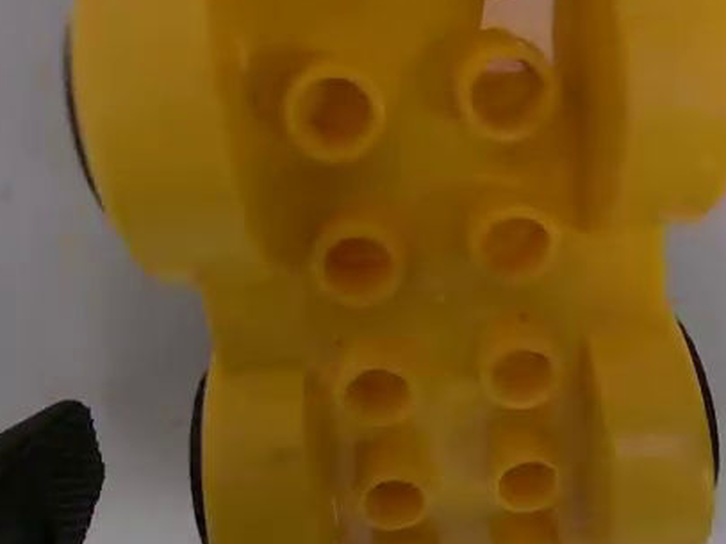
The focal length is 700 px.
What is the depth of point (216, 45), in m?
0.056
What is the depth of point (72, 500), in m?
0.088
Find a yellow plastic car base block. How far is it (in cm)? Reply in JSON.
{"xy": [412, 195], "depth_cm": 7.0}
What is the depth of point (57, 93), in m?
0.085
